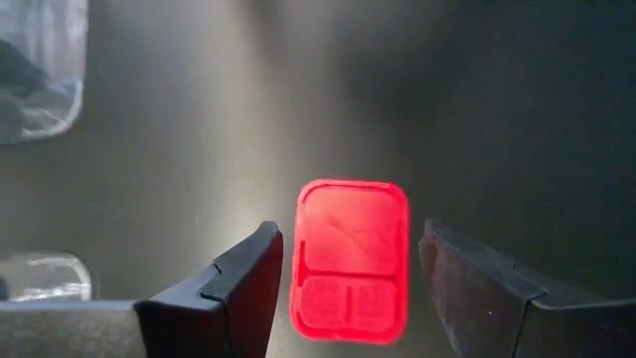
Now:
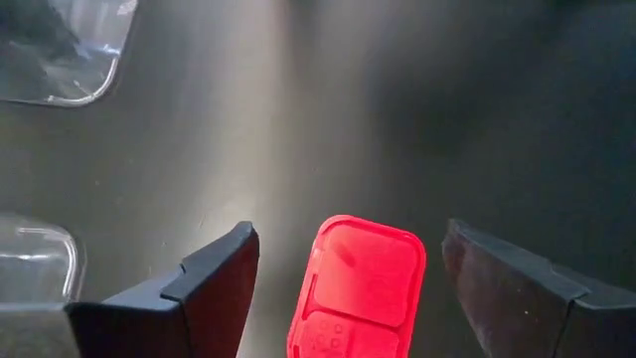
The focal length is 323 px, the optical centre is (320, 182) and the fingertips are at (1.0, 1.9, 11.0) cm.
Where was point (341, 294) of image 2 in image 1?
[331, 255]
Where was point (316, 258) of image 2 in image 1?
[301, 225]
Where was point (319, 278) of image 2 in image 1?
[307, 244]
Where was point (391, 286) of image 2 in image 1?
[379, 238]
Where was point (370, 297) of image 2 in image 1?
[360, 253]
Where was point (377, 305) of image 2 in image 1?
[368, 259]
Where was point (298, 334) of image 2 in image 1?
[297, 301]
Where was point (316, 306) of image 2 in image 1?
[309, 271]
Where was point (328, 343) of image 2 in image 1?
[327, 304]
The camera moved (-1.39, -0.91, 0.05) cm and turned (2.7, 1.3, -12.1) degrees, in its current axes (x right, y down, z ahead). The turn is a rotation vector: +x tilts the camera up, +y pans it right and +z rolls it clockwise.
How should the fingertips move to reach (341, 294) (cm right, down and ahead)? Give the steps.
Same point in image 1: (331, 255)
Lens distortion: small
With the camera's turn undone = (331, 255) rotated by (-2.7, -1.3, 12.1) degrees = (306, 271)
Shift in x = 306 - 341 = -35 px
Pixels from centre = 306 - 320 = -14 px
Depth = (focal length * move right - pixels from centre * move ahead) / shift = (323 * (-1.39) - (-14) * 0.05) / (-35) = (-448.97 - (-0.7)) / (-35) = -448.27 / (-35) = 12.8 cm
Right of the camera = (x - centre x) * depth / focal length = (341 - 320) * 12.8 / 323 = 0.8 cm
Down from the camera = (y - centre y) * depth / focal length = (294 - 182) * 12.8 / 323 = 4.4 cm
From the fingertips = (right, down, depth) - fingertips = (0.8, 4.4, 12.8) - (1.0, 1.9, 11.0) = (-0.2, 2.5, 1.8) cm
Between the fingers? no
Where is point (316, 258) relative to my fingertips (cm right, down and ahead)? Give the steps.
Same point in image 1: (301, 225)
Lens distortion: small
With the camera's turn undone = (301, 225) rotated by (-2.7, -1.3, 12.1) degrees = (283, 235)
Shift in x = 283 - 316 = -33 px
Pixels from centre = 283 - 320 = -37 px
Depth = (focal length * move right - pixels from centre * move ahead) / shift = (323 * (-1.39) - (-37) * 0.05) / (-33) = (-448.97 - (-1.85)) / (-33) = -447.12 / (-33) = 13.5 cm
Right of the camera = (x - centre x) * depth / focal length = (316 - 320) * 13.5 / 323 = -0.2 cm
Down from the camera = (y - centre y) * depth / focal length = (258 - 182) * 13.5 / 323 = 3.2 cm
From the fingertips = (right, down, depth) - fingertips = (-0.2, 3.2, 13.5) - (1.0, 1.9, 11.0) = (-1.2, 1.3, 2.5) cm
Between the fingers? no
